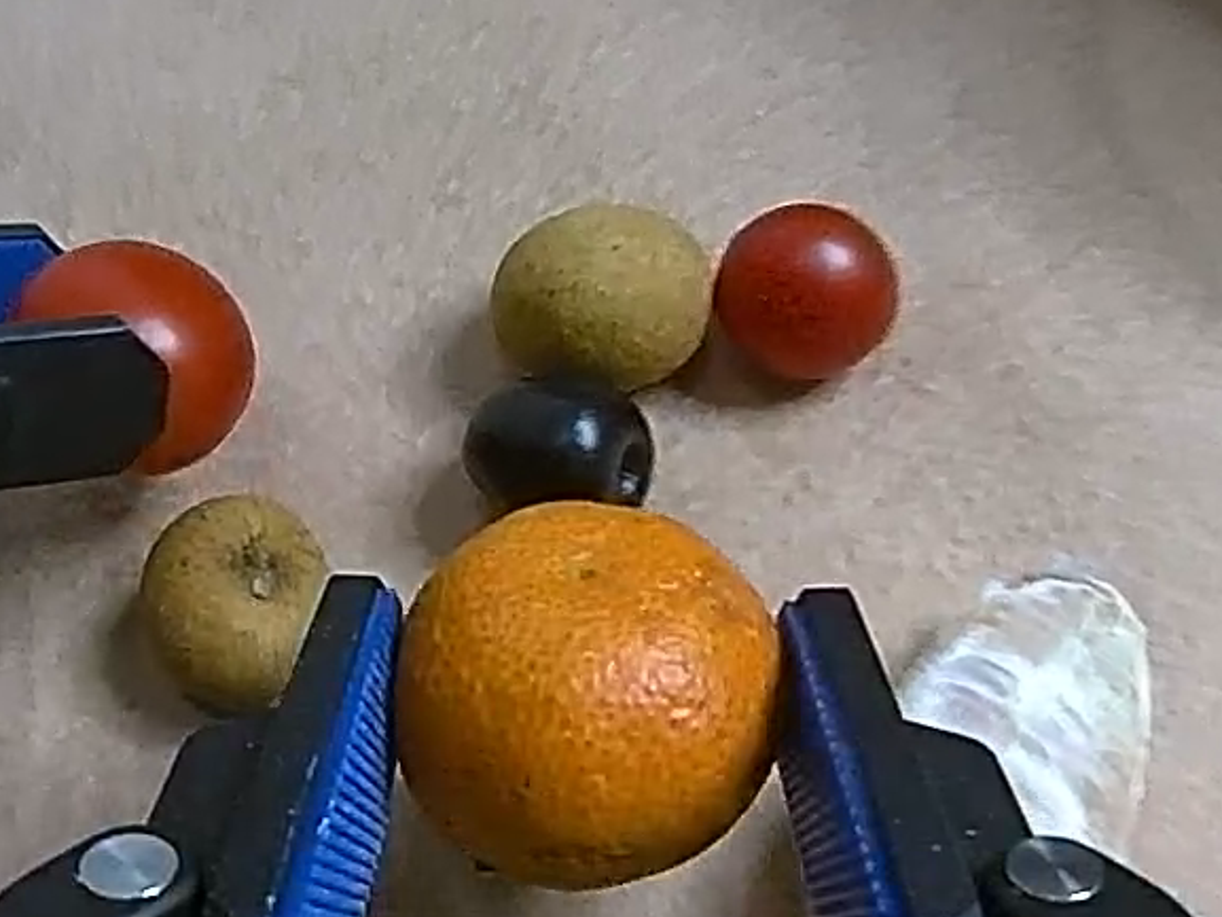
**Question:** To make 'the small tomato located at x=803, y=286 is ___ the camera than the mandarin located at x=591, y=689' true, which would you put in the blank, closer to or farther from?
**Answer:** Farther from

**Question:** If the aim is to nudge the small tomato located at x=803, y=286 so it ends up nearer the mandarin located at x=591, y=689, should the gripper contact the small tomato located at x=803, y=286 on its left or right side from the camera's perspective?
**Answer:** Right

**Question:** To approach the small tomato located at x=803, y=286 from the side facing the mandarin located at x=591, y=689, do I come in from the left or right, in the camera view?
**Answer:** Left

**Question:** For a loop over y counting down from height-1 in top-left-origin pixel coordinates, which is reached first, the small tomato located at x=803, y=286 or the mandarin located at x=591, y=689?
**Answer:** The mandarin

